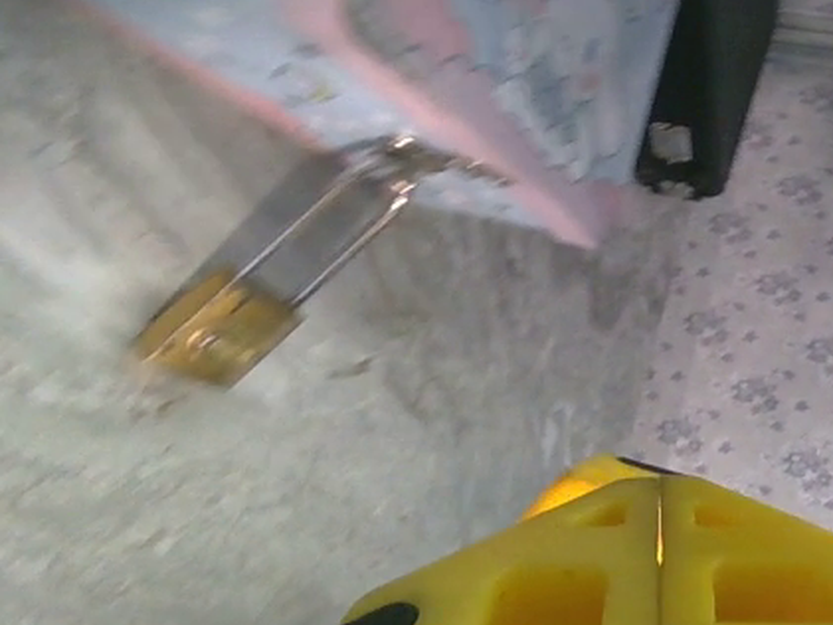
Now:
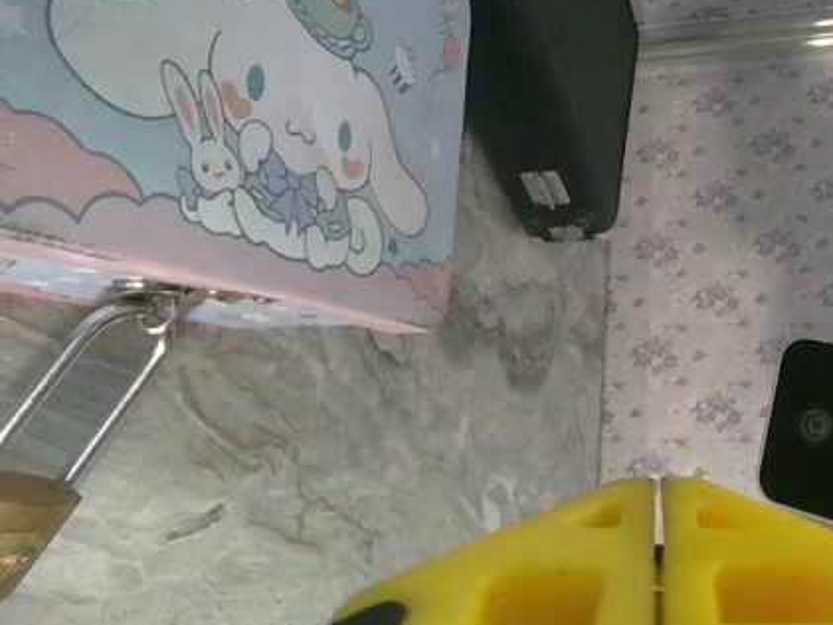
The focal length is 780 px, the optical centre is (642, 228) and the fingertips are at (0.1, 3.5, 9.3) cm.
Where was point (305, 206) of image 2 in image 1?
[554, 107]
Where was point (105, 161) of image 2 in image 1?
[461, 27]
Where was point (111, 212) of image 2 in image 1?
[455, 73]
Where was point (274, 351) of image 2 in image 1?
[433, 233]
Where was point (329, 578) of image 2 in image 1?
[427, 451]
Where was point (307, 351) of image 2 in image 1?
[457, 241]
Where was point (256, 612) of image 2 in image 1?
[373, 463]
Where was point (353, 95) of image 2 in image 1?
[603, 16]
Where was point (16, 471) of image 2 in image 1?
[259, 285]
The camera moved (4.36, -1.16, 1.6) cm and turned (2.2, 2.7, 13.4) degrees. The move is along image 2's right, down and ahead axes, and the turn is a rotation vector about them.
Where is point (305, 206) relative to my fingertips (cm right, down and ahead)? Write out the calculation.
Match in image 1: (554, 107)
Lens distortion: small
With the camera's turn undone = (554, 107) rotated by (-2.2, -2.7, -13.4) degrees = (495, 164)
Disparity in x = 495 − 305 = 190 px
Pixels from centre = 495 − 642 = -147 px
Depth = (focal length × move right − pixels from centre × move ahead) ÷ disparity = (780 × 4.36 − (-147) × 1.6) ÷ 190 = (3400.8 − (-235.2)) ÷ 190 = 3636 ÷ 190 = 19.1 cm
Right of the camera = (x − centre x) × depth ÷ focal length = (305 − 642) × 19.1 ÷ 780 = -8.3 cm
Down from the camera = (y − centre y) × depth ÷ focal length = (206 − 228) × 19.1 ÷ 780 = -0.5 cm
Offset = (right, down, depth) − fingertips = (-8.3, -0.5, 19.1) − (0.1, 3.5, 9.3) = (-8.4, -4.0, 9.8) cm
Between the fingers? no
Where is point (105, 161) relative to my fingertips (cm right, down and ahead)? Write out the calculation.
Match in image 1: (461, 27)
Lens distortion: small
With the camera's turn undone = (461, 27) rotated by (-2.2, -2.7, -13.4) degrees = (385, 108)
Disparity in x = 385 − 105 = 280 px
Pixels from centre = 385 − 642 = -257 px
Depth = (focal length × move right − pixels from centre × move ahead) ÷ disparity = (780 × 4.36 − (-257) × 1.6) ÷ 280 = (3400.8 − (-411.2)) ÷ 280 = 3812 ÷ 280 = 13.6 cm
Right of the camera = (x − centre x) × depth ÷ focal length = (105 − 642) × 13.6 ÷ 780 = -9.4 cm
Down from the camera = (y − centre y) × depth ÷ focal length = (161 − 228) × 13.6 ÷ 780 = -1.2 cm
Offset = (right, down, depth) − fingertips = (-9.4, -1.2, 13.6) − (0.1, 3.5, 9.3) = (-9.5, -4.7, 4.3) cm
Between the fingers? no
